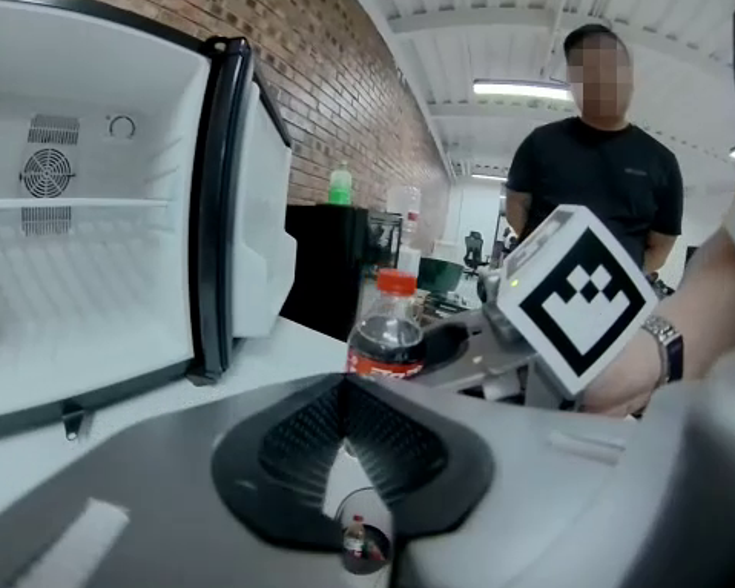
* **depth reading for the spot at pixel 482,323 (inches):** 7
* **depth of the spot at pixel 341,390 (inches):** 4
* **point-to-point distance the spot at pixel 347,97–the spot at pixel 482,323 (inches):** 55
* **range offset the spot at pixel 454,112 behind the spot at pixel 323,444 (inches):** 100
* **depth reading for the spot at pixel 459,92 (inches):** 91
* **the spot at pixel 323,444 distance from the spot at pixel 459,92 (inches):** 146
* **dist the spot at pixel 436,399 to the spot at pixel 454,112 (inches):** 151
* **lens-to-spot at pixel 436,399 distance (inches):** 3
